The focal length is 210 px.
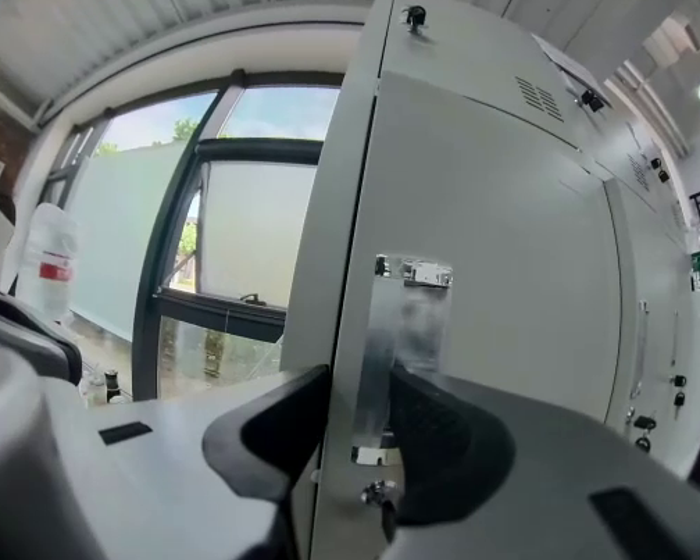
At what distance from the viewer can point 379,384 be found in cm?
10.2

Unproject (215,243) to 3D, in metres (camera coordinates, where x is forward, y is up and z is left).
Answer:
(1.008, 0.182, 0.714)

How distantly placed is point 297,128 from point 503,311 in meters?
1.302

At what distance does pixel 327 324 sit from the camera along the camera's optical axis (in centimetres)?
11.7

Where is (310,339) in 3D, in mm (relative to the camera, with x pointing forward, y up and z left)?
(116, -34, 22)

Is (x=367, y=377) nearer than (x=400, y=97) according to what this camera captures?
Yes

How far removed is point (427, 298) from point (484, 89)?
0.229 m

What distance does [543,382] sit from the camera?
0.107 metres

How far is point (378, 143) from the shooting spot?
12.1 centimetres

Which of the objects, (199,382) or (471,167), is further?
(199,382)

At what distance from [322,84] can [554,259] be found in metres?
1.560

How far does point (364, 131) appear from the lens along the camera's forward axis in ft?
0.434

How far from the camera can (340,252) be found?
0.122 meters

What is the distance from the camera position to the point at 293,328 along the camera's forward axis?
117 mm

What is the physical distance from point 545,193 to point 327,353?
0.656 ft

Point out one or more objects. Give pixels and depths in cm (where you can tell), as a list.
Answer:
- metal handle plate (404, 313): 10.8 cm
- small lock fitting (371, 496)

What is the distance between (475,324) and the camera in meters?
0.104

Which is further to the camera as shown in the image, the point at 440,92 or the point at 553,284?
the point at 440,92
